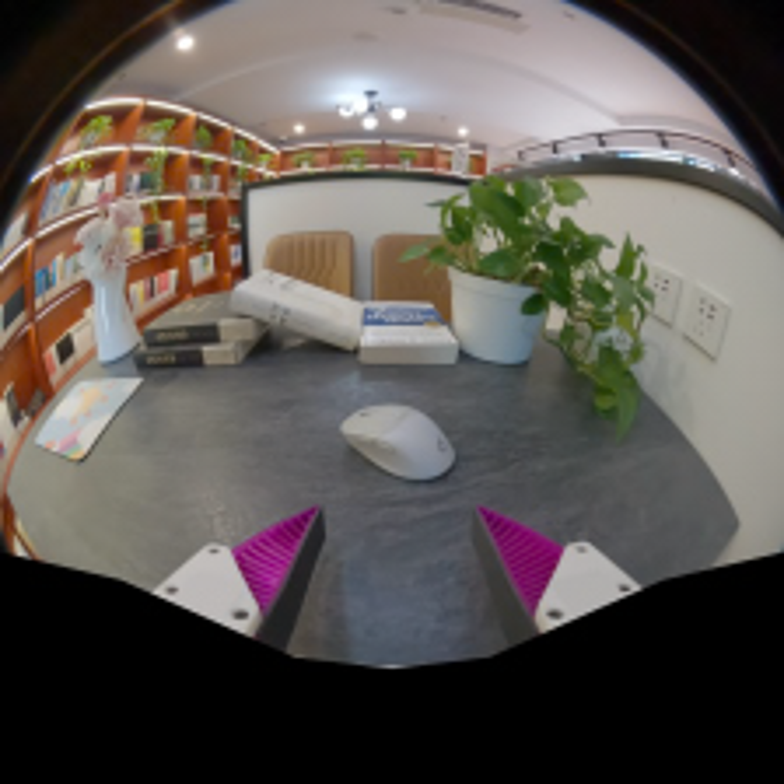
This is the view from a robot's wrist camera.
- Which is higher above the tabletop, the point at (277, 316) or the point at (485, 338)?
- The point at (277, 316)
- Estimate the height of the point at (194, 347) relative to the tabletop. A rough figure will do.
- ~3 centimetres
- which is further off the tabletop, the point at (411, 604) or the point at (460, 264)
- The point at (460, 264)
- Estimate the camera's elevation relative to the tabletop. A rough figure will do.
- ~20 centimetres
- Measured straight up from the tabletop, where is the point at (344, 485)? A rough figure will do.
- ~0 centimetres
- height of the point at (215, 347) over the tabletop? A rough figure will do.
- ~3 centimetres
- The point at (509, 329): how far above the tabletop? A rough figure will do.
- ~6 centimetres
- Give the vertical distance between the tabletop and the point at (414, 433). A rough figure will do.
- ~3 centimetres
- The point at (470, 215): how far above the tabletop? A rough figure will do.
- ~21 centimetres
